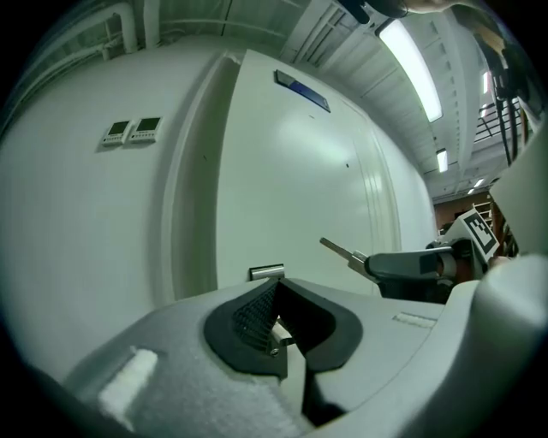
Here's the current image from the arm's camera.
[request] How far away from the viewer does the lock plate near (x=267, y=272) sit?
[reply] 22 cm
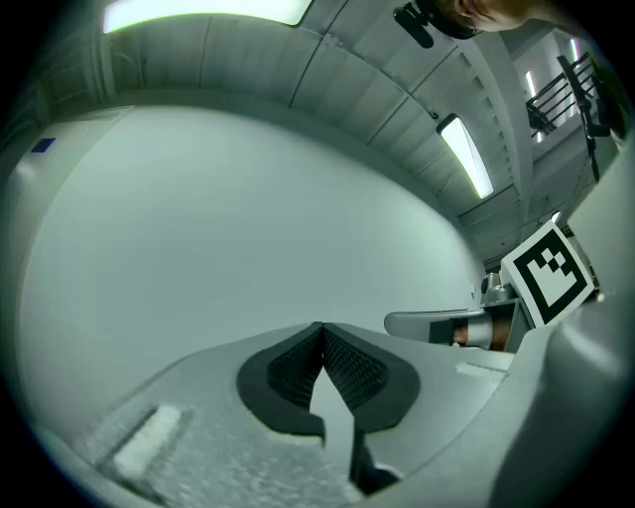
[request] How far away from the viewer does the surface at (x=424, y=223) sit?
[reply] 100 cm
